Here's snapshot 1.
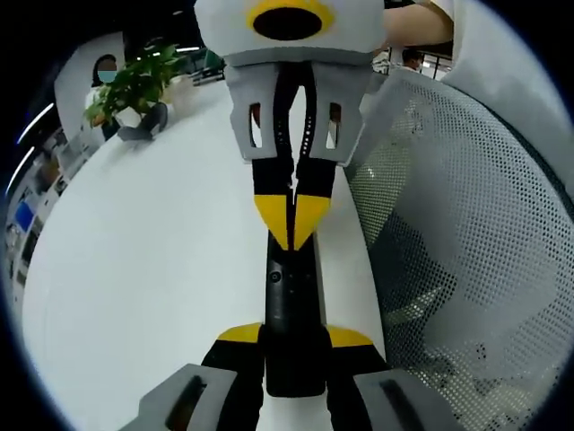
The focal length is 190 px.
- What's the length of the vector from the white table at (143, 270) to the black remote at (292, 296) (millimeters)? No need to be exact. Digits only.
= 155
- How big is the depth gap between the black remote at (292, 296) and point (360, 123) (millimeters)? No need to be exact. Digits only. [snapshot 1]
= 30
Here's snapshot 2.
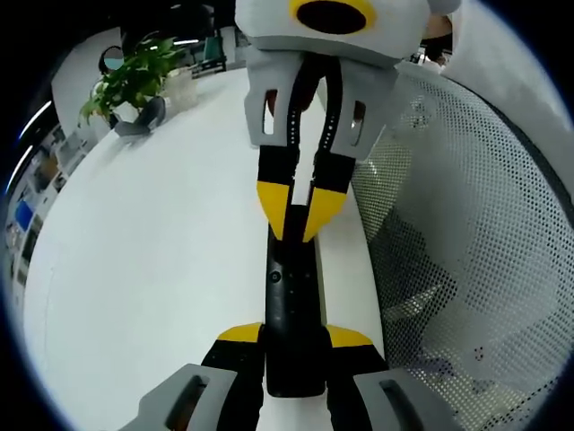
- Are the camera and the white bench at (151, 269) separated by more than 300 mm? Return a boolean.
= false
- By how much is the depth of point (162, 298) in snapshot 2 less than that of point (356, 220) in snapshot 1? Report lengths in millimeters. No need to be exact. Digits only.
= 52
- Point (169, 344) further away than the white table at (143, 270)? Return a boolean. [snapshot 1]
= false
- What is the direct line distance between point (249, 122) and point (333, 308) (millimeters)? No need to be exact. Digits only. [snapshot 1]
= 136
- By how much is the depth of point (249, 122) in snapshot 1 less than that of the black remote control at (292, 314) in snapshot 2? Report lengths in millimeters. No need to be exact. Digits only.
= 21
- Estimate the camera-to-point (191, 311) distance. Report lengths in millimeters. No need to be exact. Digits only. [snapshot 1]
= 126
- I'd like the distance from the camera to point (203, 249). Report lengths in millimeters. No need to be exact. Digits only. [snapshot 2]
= 157
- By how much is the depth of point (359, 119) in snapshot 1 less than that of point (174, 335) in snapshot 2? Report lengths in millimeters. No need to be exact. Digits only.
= 22
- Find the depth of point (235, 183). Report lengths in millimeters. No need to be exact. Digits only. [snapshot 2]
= 204
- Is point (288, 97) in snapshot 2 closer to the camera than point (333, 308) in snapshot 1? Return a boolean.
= true
